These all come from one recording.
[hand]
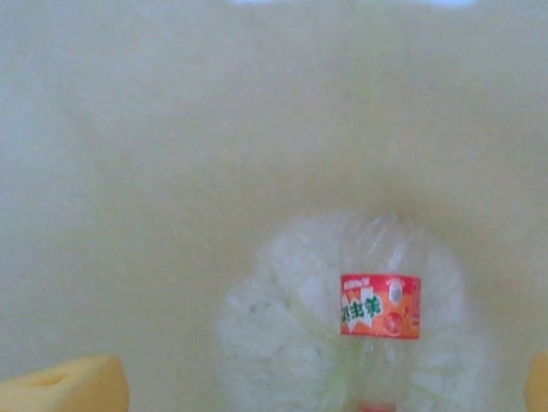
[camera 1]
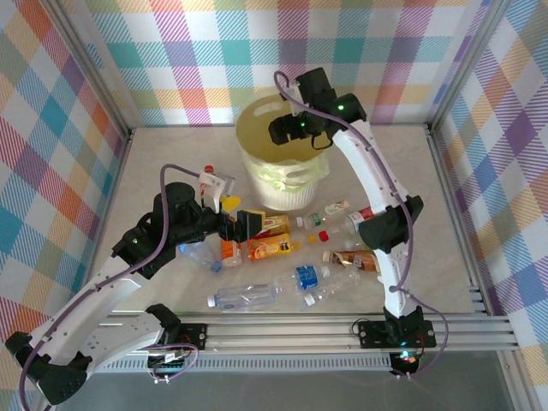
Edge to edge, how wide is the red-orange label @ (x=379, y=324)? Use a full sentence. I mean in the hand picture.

The width of the red-orange label @ (x=379, y=324) is 5.5 centimetres.

